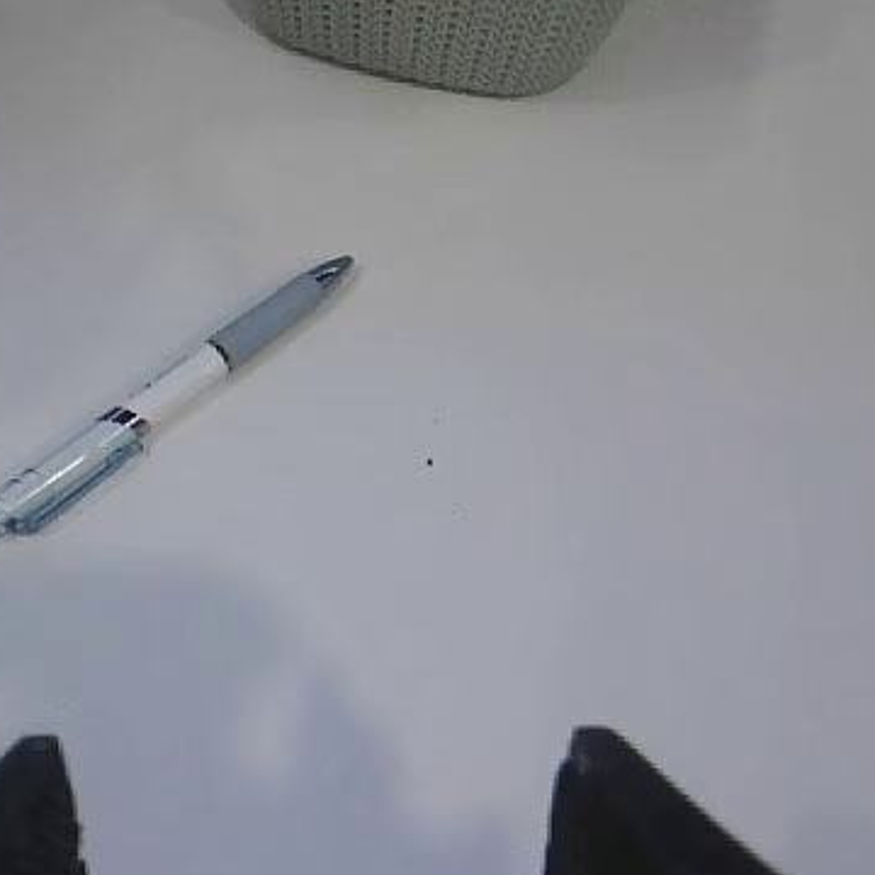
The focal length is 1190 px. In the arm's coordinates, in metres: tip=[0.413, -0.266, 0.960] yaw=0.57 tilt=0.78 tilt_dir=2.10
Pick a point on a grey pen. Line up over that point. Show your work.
Grey pen: pixel (32, 499)
Going straight down, the gripper lands at: (269, 873)
Error right in the picture: about -0.064 m
Error up in the picture: about 0.100 m
Picture right, in the arm's axes = (cos(yaw), sin(yaw)) = (cos(0.57), sin(0.57)) = (0.842, 0.540)
Picture up, in the arm's axes = (-sin(yaw), cos(yaw)) = (-0.540, 0.842)
Move = error right * picture right + error up * picture up = -0.064 * (0.842, 0.540) + 0.100 * (-0.540, 0.842) = (-0.108, 0.050) m
Target = tip + move = (0.413, -0.266) + (-0.108, 0.050) = (0.305, -0.216) m
Distance to move = sqrt((-0.108)^2 + 0.050^2) = 0.119 m
Lined up before moving (within 0.02 m)? 0.119 >= 0.02, so no
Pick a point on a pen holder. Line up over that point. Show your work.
Pen holder: pixel (492, 37)
Going straight down, the gripper lands at: (269, 873)
Error right in the picture: about 0.071 m
Error up in the picture: about 0.252 m
Picture right, in the arm's axes = (cos(yaw), sin(yaw)) = (cos(0.57), sin(0.57)) = (0.842, 0.540)
Picture up, in the arm's axes = (-sin(yaw), cos(yaw)) = (-0.540, 0.842)
Move = error right * picture right + error up * picture up = 0.071 * (0.842, 0.540) + 0.252 * (-0.540, 0.842) = (-0.076, 0.251) m
Target = tip + move = (0.413, -0.266) + (-0.076, 0.251) = (0.337, -0.015) m
Distance to move = sqrt((-0.076)^2 + 0.251^2) = 0.262 m
Lined up before moving (within 0.02 m)? 0.262 >= 0.02, so no
